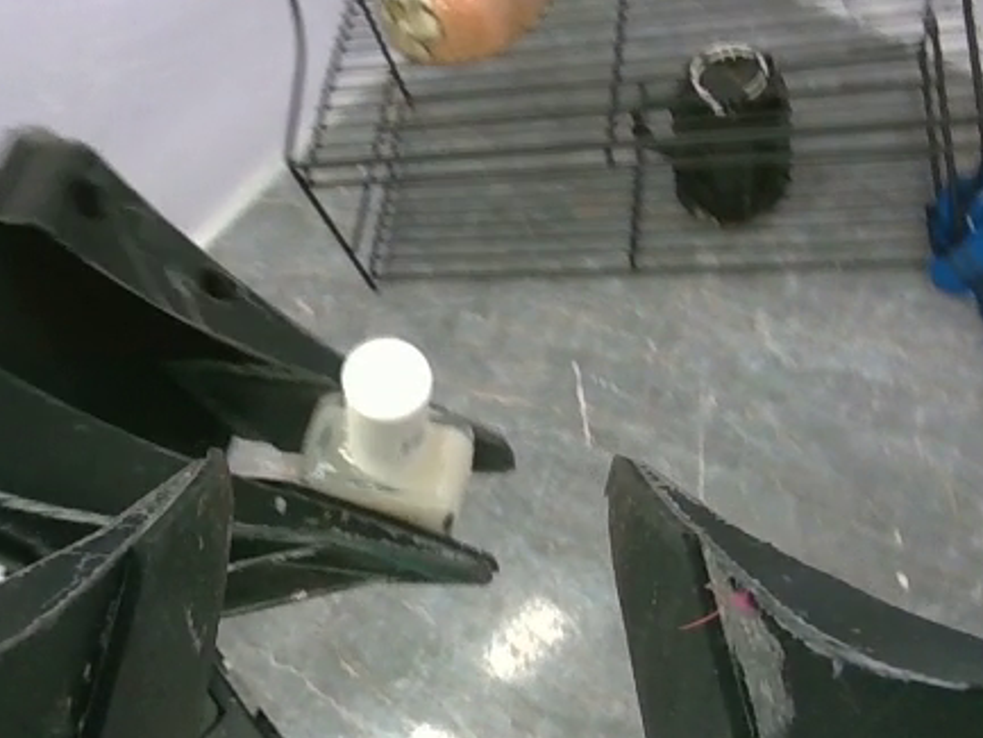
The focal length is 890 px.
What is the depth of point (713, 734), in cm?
9.4
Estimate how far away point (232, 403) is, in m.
0.216
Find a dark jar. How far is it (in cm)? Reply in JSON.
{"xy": [732, 132], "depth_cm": 57.8}
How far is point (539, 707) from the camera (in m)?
0.564
